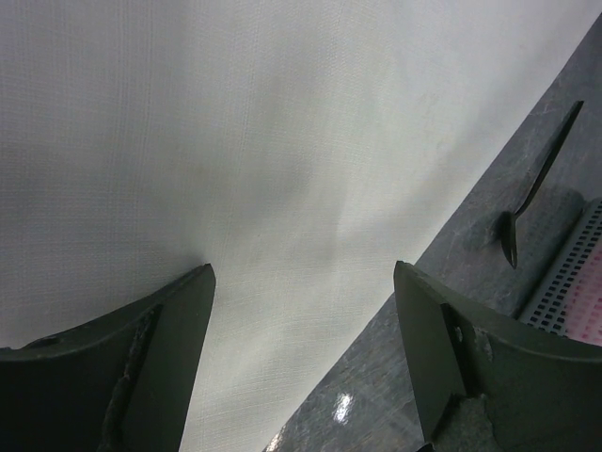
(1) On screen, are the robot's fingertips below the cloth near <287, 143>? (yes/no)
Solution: Yes.
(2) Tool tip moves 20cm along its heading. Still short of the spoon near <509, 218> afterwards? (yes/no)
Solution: no
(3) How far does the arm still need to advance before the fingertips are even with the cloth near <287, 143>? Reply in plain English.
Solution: To be level with the cloth near <287, 143>, the gripper must still advance 0.048m.
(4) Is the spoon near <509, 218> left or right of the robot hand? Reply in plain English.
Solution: In the photo, the spoon near <509, 218> is found to the right of the gripper.
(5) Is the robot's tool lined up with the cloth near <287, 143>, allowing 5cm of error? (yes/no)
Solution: yes
